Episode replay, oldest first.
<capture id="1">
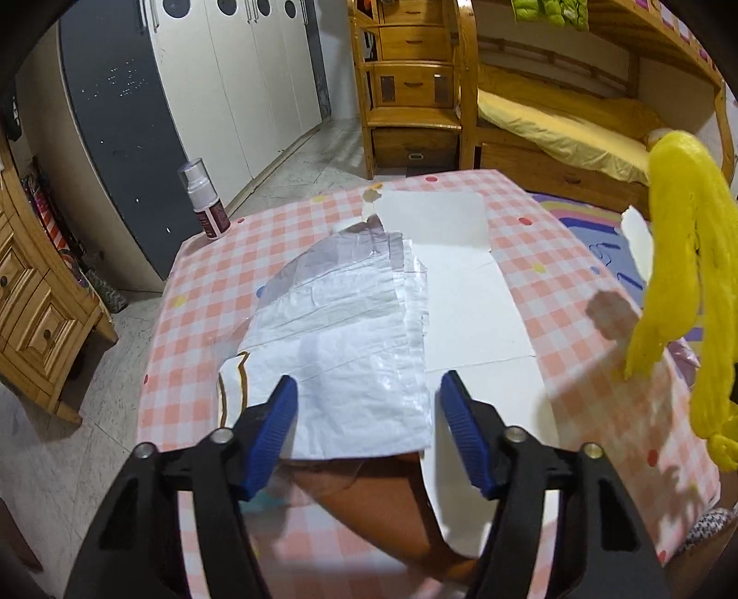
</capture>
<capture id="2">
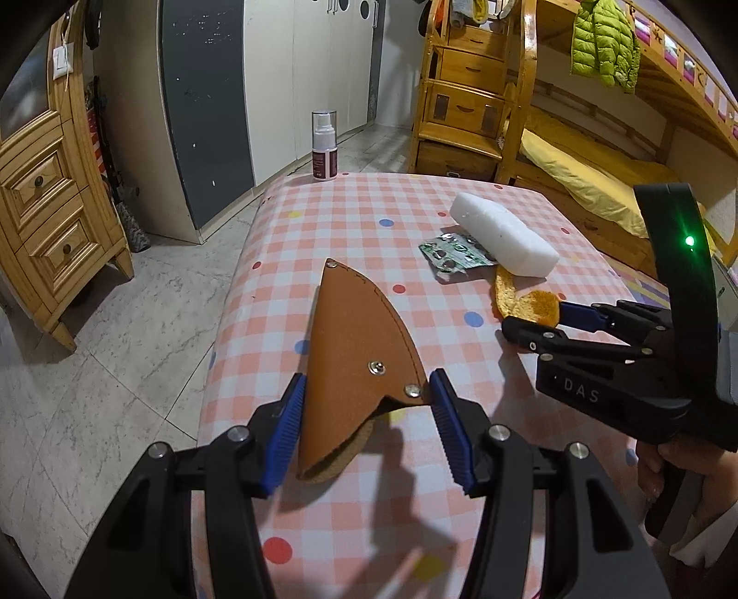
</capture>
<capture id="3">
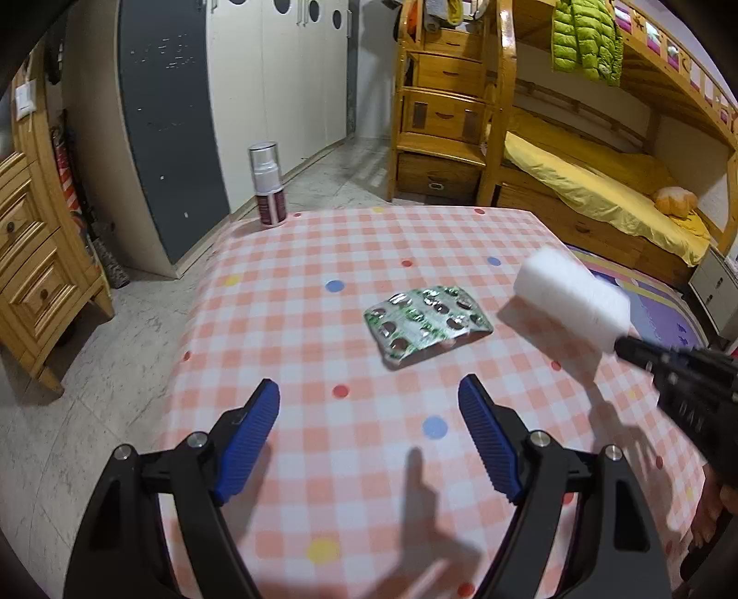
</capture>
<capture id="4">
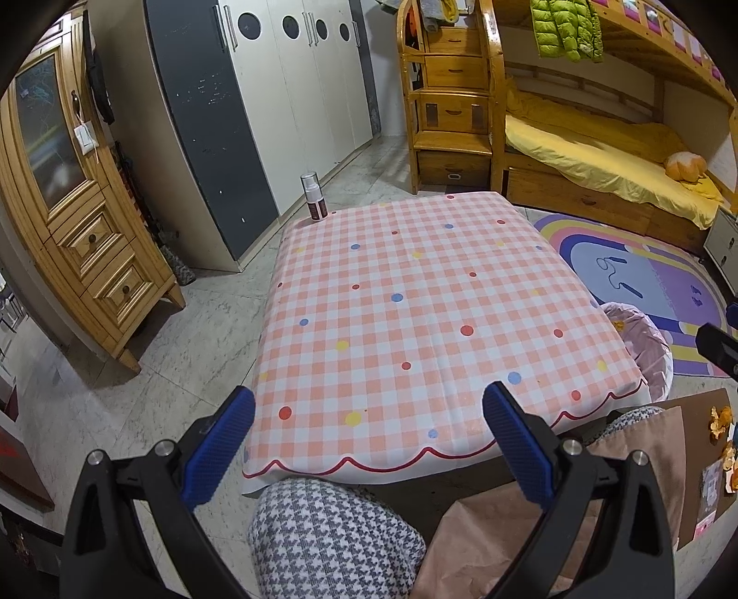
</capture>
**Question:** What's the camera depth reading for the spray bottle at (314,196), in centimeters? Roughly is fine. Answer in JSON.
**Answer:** {"answer_cm": 50}

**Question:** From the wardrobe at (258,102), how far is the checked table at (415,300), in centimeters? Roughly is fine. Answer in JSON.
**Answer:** {"answer_cm": 130}

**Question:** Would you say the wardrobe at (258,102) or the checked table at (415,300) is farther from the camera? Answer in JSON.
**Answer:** {"answer": "wardrobe"}

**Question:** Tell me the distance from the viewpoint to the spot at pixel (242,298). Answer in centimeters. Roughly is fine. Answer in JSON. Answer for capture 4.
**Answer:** {"answer_cm": 109}

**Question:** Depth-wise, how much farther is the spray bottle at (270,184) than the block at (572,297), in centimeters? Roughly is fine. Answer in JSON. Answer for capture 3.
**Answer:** {"answer_cm": 11}

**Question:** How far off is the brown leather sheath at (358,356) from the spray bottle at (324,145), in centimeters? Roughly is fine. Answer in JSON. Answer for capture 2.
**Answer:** {"answer_cm": 30}

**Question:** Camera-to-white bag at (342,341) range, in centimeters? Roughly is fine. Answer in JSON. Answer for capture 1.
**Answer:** {"answer_cm": 13}

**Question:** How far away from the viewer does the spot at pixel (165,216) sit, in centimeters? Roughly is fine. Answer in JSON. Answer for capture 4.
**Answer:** {"answer_cm": 103}

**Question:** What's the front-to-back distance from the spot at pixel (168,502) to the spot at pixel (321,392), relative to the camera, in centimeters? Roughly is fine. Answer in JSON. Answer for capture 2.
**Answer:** {"answer_cm": 6}

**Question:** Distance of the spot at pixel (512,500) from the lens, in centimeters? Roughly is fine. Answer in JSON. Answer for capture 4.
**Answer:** {"answer_cm": 25}

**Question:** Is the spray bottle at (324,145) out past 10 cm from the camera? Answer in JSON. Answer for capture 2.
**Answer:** {"answer": true}

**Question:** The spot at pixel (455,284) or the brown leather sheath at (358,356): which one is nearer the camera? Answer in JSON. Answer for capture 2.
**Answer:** {"answer": "brown leather sheath at (358,356)"}

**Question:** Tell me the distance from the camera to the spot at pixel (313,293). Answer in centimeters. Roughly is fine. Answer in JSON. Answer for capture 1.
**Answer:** {"answer_cm": 16}

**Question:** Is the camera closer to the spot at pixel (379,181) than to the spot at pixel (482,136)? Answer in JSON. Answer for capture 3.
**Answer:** {"answer": false}

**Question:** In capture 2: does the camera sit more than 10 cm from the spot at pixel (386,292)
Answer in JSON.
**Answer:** {"answer": true}

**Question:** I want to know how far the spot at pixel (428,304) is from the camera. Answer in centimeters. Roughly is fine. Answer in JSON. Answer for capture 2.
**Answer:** {"answer_cm": 21}

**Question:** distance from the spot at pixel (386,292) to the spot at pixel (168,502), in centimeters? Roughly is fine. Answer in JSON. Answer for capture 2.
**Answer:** {"answer_cm": 19}

